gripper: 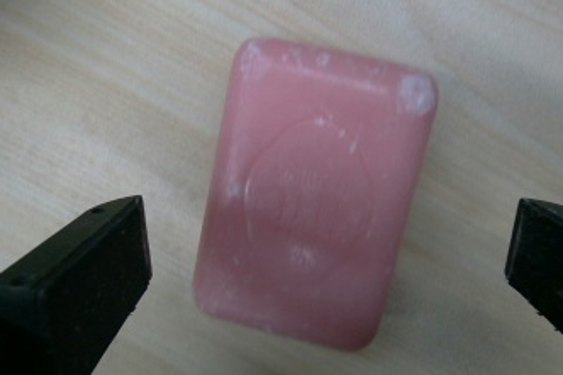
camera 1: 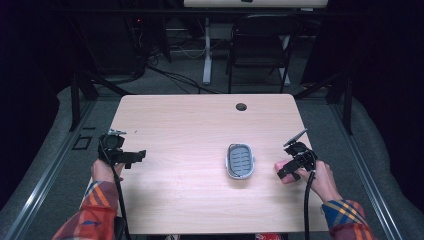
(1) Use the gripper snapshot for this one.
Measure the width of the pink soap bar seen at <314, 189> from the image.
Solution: 5.1 centimeters
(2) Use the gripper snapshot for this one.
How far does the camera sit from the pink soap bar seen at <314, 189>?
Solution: 9.2 centimeters
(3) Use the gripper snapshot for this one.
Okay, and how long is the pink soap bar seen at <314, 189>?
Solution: 7.5 centimeters
